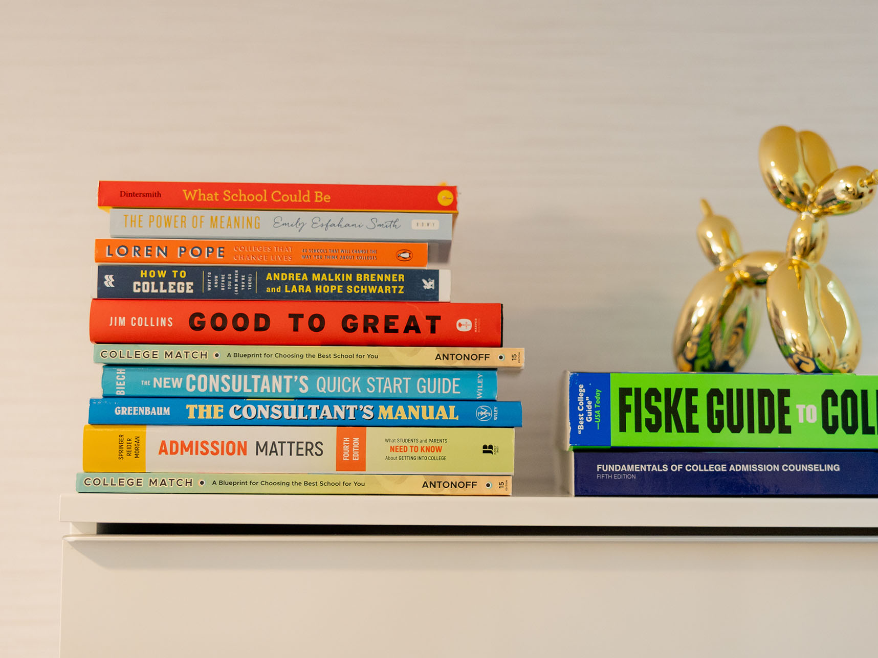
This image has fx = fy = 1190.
Operator: the depth at the red book spine located at x=296, y=322, in millimeters?
Robot: 667 millimeters
Operator: Report the depth value at the left stack of books located at x=293, y=344. I need it in millimeters.
Robot: 665 millimeters
Operator: What depth does the camera see the green book cover located at x=786, y=413 at, in millimeters?
Robot: 673 millimeters
Operator: Depth estimate for the gold balloon dog sculpture located at x=775, y=272, please. I need it in millimeters.
Robot: 735 millimeters
